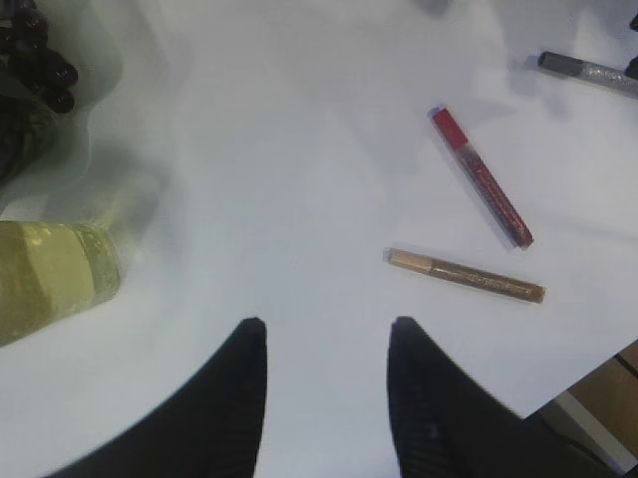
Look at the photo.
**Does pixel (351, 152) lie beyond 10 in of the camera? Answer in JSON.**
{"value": true}

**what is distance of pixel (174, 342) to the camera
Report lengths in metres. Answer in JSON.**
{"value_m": 0.371}

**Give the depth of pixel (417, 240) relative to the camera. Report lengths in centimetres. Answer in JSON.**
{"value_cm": 39.3}

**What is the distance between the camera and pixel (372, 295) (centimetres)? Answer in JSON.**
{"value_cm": 38.8}

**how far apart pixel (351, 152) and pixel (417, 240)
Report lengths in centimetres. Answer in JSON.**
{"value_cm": 8.8}

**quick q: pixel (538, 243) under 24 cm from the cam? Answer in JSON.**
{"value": false}

